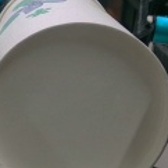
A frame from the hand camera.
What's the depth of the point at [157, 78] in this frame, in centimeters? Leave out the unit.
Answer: 8.1
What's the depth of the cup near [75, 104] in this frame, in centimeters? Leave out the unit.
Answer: 8.0
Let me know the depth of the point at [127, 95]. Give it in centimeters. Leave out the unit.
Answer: 8.2
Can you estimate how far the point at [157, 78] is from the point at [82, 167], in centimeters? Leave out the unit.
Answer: 3.2
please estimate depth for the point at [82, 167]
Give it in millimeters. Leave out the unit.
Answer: 87
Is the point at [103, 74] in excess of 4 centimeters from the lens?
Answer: yes
